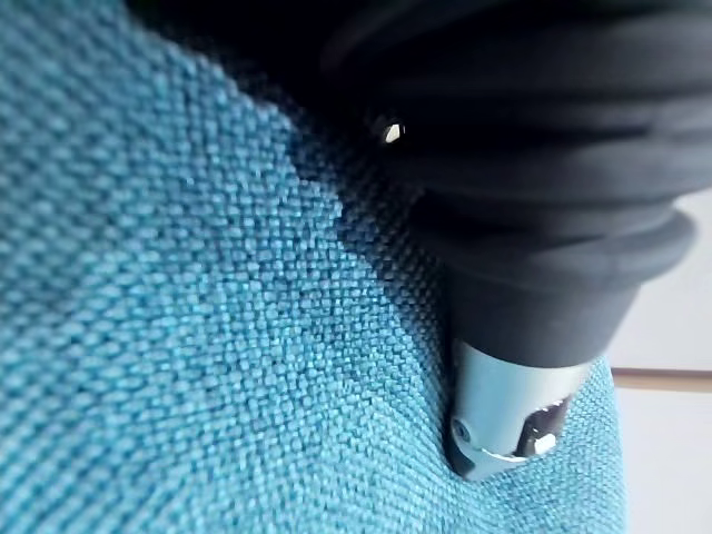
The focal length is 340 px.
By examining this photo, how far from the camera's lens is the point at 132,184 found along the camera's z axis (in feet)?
0.222

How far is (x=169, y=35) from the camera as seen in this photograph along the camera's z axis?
2.61 inches

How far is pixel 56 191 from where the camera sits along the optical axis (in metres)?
0.064

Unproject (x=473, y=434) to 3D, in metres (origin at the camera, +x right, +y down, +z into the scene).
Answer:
(0.030, 0.043, 0.094)

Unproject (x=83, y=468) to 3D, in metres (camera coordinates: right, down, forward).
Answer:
(-0.055, 0.037, 0.065)

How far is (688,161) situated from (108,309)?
4.48 inches

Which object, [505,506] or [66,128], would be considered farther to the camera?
[505,506]

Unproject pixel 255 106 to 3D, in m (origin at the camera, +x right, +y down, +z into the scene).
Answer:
(-0.025, -0.040, 0.078)

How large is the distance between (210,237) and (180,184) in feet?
0.041

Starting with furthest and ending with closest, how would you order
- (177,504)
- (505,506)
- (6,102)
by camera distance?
(505,506) > (177,504) > (6,102)

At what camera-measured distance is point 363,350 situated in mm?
78

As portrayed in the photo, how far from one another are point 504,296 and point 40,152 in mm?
102

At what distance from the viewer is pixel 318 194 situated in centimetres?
8.1

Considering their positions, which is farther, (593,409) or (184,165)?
(593,409)

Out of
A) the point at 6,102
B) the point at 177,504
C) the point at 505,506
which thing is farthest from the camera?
the point at 505,506

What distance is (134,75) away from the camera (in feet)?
0.209

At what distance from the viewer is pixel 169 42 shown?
0.219ft

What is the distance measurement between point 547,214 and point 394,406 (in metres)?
0.056

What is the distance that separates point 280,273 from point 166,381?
0.034m

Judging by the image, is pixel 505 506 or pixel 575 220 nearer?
pixel 575 220

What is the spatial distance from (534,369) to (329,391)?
0.053 meters

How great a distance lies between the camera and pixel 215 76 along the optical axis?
2.85 inches

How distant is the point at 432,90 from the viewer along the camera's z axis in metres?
0.069
